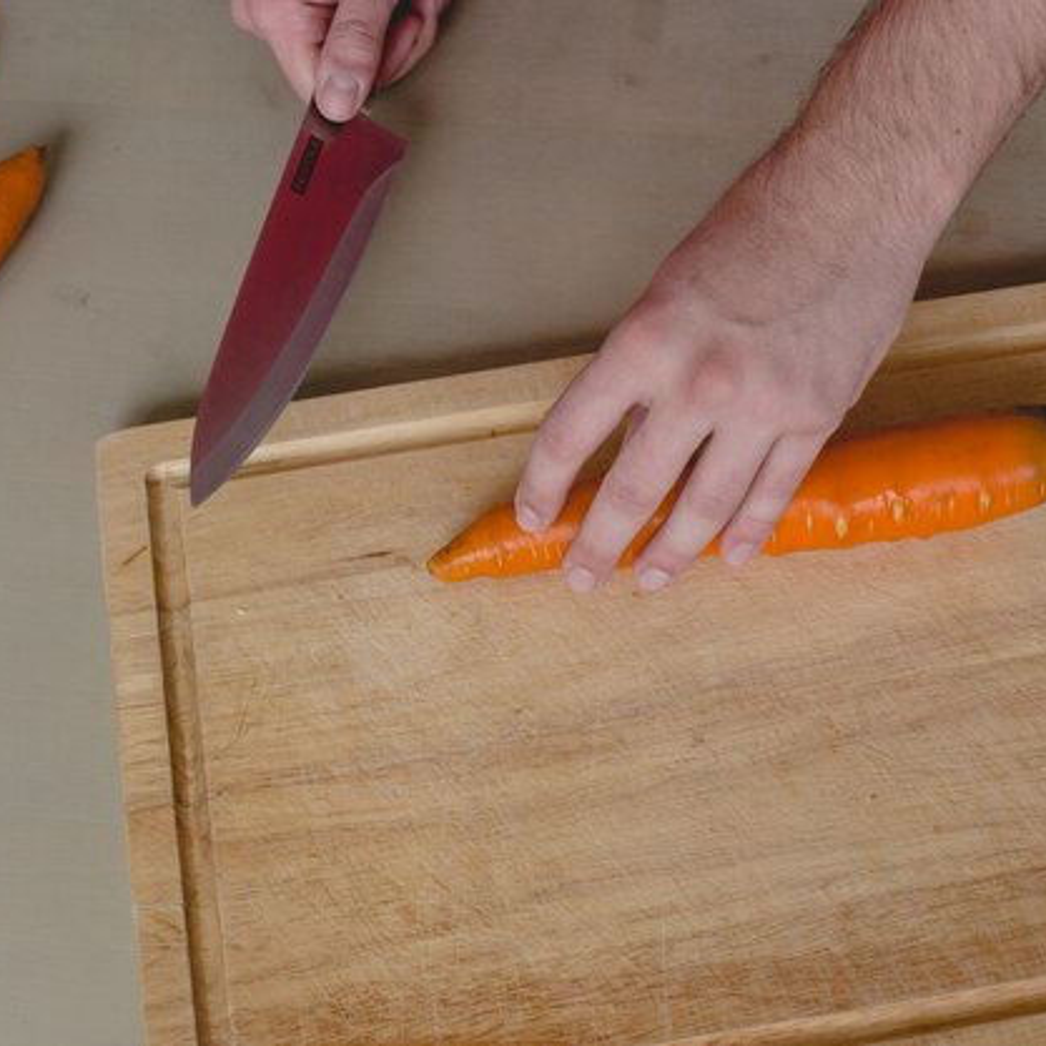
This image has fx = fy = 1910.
Which of the point at (525, 68) and the knife located at (289, 287) is the camera farther from?
1) the knife located at (289, 287)
2) the point at (525, 68)
2) the point at (525, 68)
depth of the point at (299, 585)
1) 0.165 metres
2) 0.734 metres
3) 1.551 metres
4) 0.348 metres
2) 0.734 metres
Let me check the distance from the knife located at (289, 287) to the point at (676, 134).
1) 0.120 metres
2) 0.221 metres
2) 0.221 metres
I want the one farther from the camera, the point at (984, 713) or the point at (676, 134).
1) the point at (984, 713)
2) the point at (676, 134)
2) the point at (676, 134)
